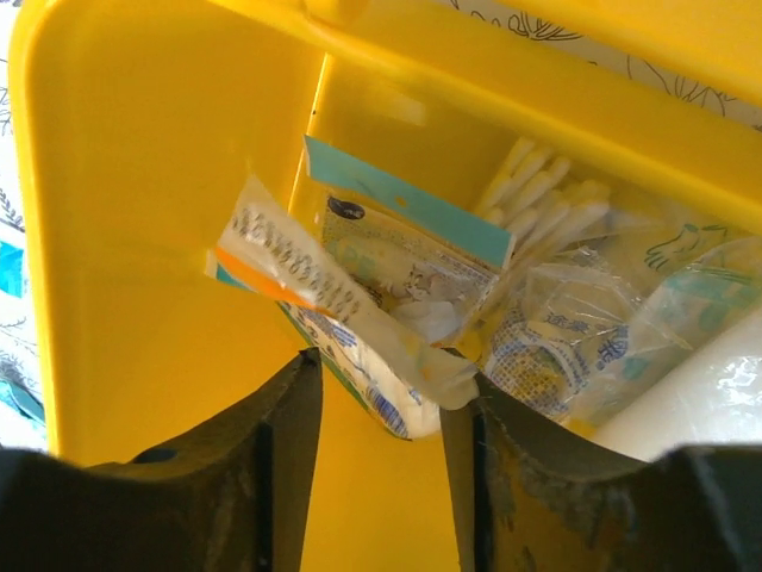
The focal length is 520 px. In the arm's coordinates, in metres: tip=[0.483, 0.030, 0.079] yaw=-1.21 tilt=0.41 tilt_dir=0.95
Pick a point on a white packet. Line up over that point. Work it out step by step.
White packet: at (349, 304)
Going straight down, the gripper lands at: (403, 293)
Gap right in the image ≈ -0.003 m
Gap up in the image ≈ 0.025 m, ignoring height (the point only appears below the landing spot because of the viewpoint)
Image right, in the arm's axes = (cos(yaw), sin(yaw)) = (cos(-1.21), sin(-1.21)) = (0.353, -0.936)
Image up, in the arm's axes = (-sin(yaw), cos(yaw)) = (0.936, 0.353)
Move = gap right × image right + gap up × image up = -0.003 × (0.353, -0.936) + 0.025 × (0.936, 0.353) = (0.022, 0.012) m
New position = tip + move = (0.483, 0.030) + (0.022, 0.012) = (0.505, 0.042) m
Distance to move = √(0.022² + 0.012²) = 0.025 m
Lined up before the move (within 0.02 m)? 0.025 ≥ 0.02, so no
